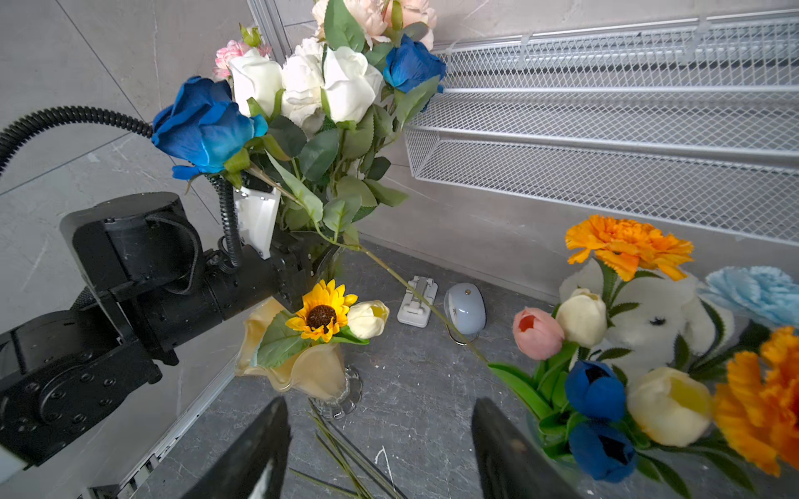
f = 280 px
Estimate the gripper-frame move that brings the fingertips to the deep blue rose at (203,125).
11.1 cm to the left, then 7.5 cm up, then 11.9 cm forward
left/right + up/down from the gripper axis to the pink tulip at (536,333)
11.4 cm to the right, then 5.9 cm down
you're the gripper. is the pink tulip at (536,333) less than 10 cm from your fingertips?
no
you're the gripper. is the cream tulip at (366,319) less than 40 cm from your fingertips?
yes
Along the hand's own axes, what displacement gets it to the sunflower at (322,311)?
7.4 cm to the left, then 11.4 cm down, then 19.5 cm forward
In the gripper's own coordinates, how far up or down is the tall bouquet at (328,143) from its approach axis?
6.0 cm up
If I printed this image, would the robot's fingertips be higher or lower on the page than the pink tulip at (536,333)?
lower
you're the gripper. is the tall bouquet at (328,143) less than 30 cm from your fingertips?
yes
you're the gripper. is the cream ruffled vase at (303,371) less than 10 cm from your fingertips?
no
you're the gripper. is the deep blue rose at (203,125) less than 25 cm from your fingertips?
yes
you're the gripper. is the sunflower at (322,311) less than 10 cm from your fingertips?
no
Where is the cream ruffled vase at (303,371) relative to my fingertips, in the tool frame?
10.0 cm to the left, then 18.5 cm down, then 17.7 cm forward
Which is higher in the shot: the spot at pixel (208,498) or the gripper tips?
the gripper tips
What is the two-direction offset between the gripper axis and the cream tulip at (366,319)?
1.9 cm to the left, then 8.7 cm down
